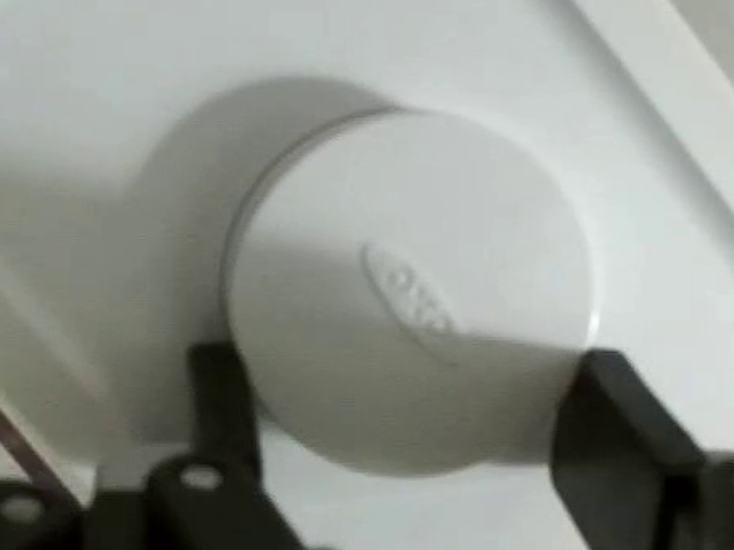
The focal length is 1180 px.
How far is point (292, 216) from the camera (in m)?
0.160
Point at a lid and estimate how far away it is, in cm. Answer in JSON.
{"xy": [268, 62], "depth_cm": 16.4}
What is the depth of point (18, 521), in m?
0.114
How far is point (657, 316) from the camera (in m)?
0.176
